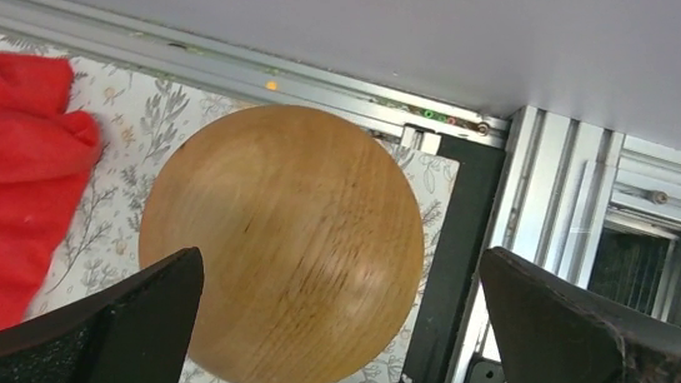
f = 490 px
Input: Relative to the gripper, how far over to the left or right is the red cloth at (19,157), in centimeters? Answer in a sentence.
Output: Laterally, the red cloth at (19,157) lies away from the gripper tips by 26.7 centimeters to the left.
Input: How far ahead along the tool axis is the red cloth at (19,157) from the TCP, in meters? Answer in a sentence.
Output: The fingertips would come level with the red cloth at (19,157) after a forward move of 0.200 meters.
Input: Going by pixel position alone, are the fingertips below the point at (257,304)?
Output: No.
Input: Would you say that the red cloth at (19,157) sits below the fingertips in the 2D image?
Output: No.
